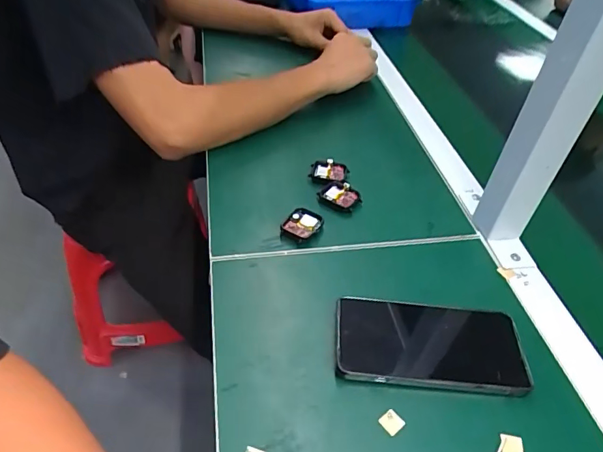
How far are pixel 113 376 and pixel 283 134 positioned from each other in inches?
32.41

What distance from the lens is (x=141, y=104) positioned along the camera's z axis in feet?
1.674

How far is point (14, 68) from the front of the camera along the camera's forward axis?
0.589 meters

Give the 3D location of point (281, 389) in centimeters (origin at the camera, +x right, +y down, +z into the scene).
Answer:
(-1.6, 13.3, 36.5)

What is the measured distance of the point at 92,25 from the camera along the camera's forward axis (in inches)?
18.97

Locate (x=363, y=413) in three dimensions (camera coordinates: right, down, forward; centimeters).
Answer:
(4.9, 14.8, 35.3)

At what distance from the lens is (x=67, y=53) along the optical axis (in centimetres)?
51.3

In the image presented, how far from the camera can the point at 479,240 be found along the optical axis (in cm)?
49.9

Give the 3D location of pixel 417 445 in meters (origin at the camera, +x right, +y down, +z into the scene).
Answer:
(0.087, 0.165, 0.337)

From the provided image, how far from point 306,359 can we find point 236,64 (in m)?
0.592

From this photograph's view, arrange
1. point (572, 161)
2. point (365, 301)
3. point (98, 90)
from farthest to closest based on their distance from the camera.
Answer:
point (572, 161)
point (98, 90)
point (365, 301)

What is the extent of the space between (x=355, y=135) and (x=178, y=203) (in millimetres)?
270

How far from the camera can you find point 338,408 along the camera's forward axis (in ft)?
1.171

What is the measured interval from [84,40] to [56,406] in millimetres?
383

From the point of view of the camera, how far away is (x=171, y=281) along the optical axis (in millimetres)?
780

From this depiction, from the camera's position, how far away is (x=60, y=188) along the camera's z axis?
0.726 metres

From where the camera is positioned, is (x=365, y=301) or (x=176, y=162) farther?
(x=176, y=162)

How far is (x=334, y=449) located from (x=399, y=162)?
370 millimetres

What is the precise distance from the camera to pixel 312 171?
55.4 cm

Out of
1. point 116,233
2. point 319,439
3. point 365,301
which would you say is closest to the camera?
point 319,439

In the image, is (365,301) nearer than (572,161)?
Yes

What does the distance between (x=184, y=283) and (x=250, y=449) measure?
484 millimetres
